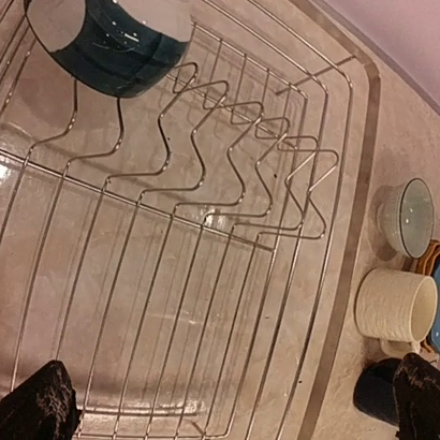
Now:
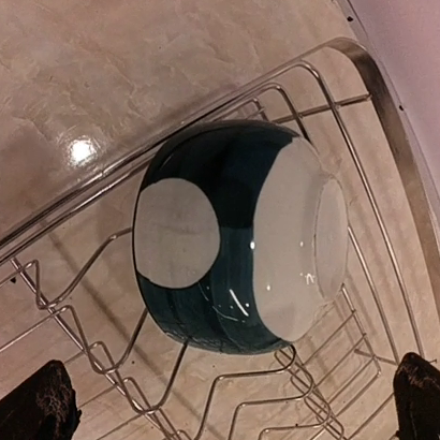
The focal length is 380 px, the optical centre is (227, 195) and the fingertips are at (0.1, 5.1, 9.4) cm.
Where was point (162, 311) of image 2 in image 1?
[80, 66]
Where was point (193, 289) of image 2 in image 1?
[85, 29]
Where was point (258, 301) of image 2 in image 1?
[124, 7]
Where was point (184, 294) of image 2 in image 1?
[82, 37]
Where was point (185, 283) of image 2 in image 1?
[78, 29]
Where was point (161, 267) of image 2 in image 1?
[60, 33]
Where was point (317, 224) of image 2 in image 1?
out of view
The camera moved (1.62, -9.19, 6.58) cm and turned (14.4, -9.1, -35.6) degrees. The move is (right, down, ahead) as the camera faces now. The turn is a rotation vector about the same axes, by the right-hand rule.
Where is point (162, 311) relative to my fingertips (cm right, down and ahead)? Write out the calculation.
Match in image 1: (80, 66)
Lens distortion: too large to triangulate
Estimated depth ≈ 14.3 cm
Right of the camera ≈ -2.6 cm
Down from the camera ≈ 4.6 cm
From the fingertips = (right, down, depth) − fingertips = (-2.6, 4.6, 14.3) − (0.1, 5.1, 9.4) = (-2.7, -0.5, 4.9) cm
Between the fingers? no
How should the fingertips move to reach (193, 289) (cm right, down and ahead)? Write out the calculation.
Match in image 1: (85, 29)
Lens distortion: too large to triangulate
Estimated depth ≈ 13.1 cm
Right of the camera = (x − centre x) × depth / focal length = (193 − 227) × 13.1 / 380 = -1.2 cm
Down from the camera = (y − centre y) × depth / focal length = (289 − 195) × 13.1 / 380 = 3.2 cm
From the fingertips = (right, down, depth) − fingertips = (-1.2, 3.2, 13.1) − (0.1, 5.1, 9.4) = (-1.3, -1.9, 3.7) cm
Between the fingers? no
